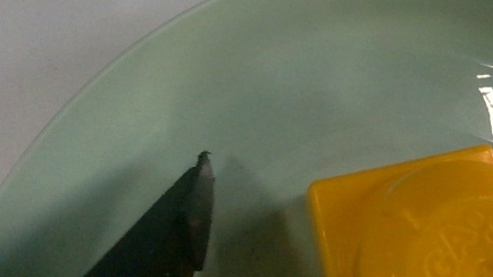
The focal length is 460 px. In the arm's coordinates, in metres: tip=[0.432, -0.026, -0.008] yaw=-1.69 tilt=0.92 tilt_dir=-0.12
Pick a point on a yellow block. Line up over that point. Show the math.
Yellow block: pixel (445, 249)
Where the gripper would land: (343, 186)
Offset right in the picture ~ 0.011 m
Offset up in the picture ~ -0.015 m
Picture right, in the arm's axes = (cos(yaw), sin(yaw)) = (cos(-1.69), sin(-1.69)) = (-0.119, -0.993)
Picture up, in the arm's axes = (-sin(yaw), cos(yaw)) = (0.993, -0.119)
Move = offset right * picture right + offset up * picture up = 0.011 * (-0.119, -0.993) + (-0.015) * (0.993, -0.119) = (-0.016, -0.009) m
Target = tip + move = (0.432, -0.026) + (-0.016, -0.009) = (0.416, -0.035) m
Distance to move = sqrt((-0.016)**2 + (-0.009)**2) = 0.018 m
Lined up before the move (within 0.02 m)? 0.018 < 0.02, so yes
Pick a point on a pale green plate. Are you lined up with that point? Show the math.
Pale green plate: pixel (317, 72)
Where the gripper would land: (343, 186)
Offset right in the picture ~ -0.005 m
Offset up in the picture ~ 0.029 m
Picture right, in the arm's axes = (cos(yaw), sin(yaw)) = (cos(-1.69), sin(-1.69)) = (-0.119, -0.993)
Picture up, in the arm's axes = (-sin(yaw), cos(yaw)) = (0.993, -0.119)
Move = offset right * picture right + offset up * picture up = -0.005 * (-0.119, -0.993) + 0.029 * (0.993, -0.119) = (0.029, 0.002) m
Target = tip + move = (0.432, -0.026) + (0.029, 0.002) = (0.461, -0.024) m
Distance to move = sqrt(0.029**2 + 0.002**2) = 0.029 m
Lined up (within 0.02 m)? 0.029 >= 0.02, so no
